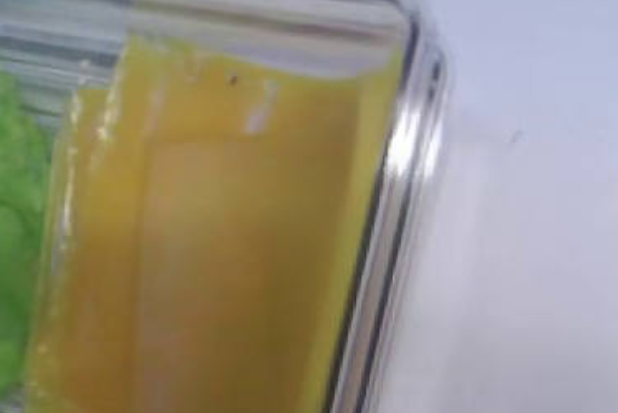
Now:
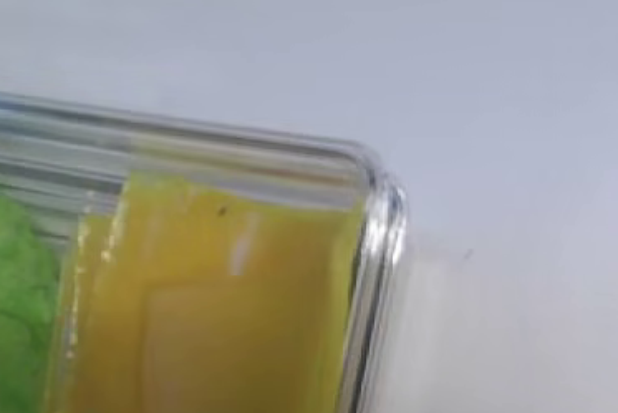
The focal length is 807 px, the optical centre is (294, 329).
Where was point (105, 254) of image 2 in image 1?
[101, 131]
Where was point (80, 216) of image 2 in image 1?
[74, 90]
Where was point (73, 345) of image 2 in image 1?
[67, 236]
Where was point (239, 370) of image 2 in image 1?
[251, 261]
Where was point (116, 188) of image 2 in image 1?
[114, 58]
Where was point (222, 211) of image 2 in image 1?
[234, 80]
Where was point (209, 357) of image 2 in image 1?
[217, 246]
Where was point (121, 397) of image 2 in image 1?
[120, 292]
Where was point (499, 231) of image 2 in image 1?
[551, 109]
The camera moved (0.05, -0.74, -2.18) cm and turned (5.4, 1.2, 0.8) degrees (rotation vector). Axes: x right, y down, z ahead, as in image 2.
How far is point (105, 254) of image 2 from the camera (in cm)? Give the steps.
Match in image 1: (101, 131)
Lens distortion: small
Without the rotation = (101, 131) rotated by (-5.4, -1.2, -0.8) degrees = (85, 212)
Disparity in y = 212 − 254 = -42 px
Pixels from centre = 212 − 329 = -117 px
Depth = (focal length × move down − pixels from centre × move ahead) / disparity = (807 × (-0.74) − (-117) × (-2.18)) / (-42) = (-597.18 − 255.06) / (-42) = -852.24 / (-42) = 20.3 cm
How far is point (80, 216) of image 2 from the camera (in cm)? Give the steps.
Match in image 1: (74, 90)
Lens distortion: small
Without the rotation = (74, 90) rotated by (-5.4, -1.2, -0.8) degrees = (58, 173)
Disparity in y = 173 − 216 = -43 px
Pixels from centre = 173 − 329 = -156 px
Depth = (focal length × move down − pixels from centre × move ahead) / disparity = (807 × (-0.74) − (-156) × (-2.18)) / (-43) = (-597.18 − 340.08) / (-43) = -937.26 / (-43) = 21.8 cm
